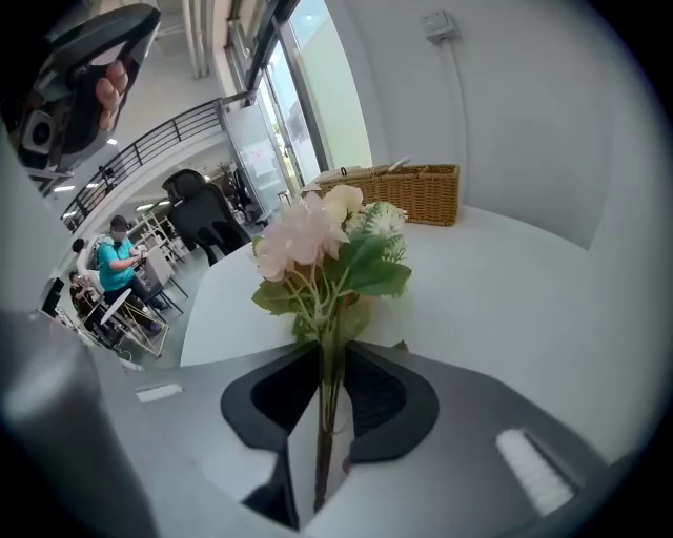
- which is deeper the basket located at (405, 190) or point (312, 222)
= basket located at (405, 190)
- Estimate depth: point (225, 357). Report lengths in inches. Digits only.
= 6.4
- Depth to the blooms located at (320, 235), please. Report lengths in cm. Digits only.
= 10.2
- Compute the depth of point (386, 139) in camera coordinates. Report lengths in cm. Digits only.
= 51.5
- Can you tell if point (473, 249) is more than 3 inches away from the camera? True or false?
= true
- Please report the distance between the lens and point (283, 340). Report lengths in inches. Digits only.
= 6.6
